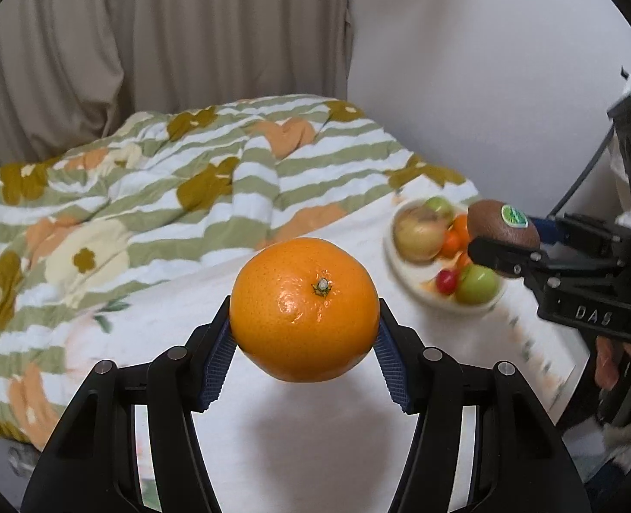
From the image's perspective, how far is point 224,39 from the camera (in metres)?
0.847

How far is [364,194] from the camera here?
2.078 feet

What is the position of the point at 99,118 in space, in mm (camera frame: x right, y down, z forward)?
(-964, -589, 763)

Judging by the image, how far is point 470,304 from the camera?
0.283 meters

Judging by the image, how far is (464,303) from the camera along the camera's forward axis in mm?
292

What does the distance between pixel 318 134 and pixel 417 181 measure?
0.541m

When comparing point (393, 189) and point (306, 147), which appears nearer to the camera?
point (393, 189)

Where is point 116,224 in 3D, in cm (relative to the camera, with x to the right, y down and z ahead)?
(-49.5, -6.8, 52.5)

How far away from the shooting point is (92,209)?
574mm

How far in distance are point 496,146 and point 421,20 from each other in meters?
0.551

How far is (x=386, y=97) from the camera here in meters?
1.009

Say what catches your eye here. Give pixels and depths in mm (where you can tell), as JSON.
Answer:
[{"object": "white wall", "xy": [480, 77], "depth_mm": 589}, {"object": "white fruit plate", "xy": [399, 259]}]

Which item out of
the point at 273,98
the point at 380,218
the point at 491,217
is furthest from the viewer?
the point at 273,98

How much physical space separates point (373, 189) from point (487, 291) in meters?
0.429

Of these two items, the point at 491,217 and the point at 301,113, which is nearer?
the point at 491,217

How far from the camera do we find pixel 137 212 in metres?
0.570

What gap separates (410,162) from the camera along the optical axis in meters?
0.751

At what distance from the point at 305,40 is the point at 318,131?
26.44 inches
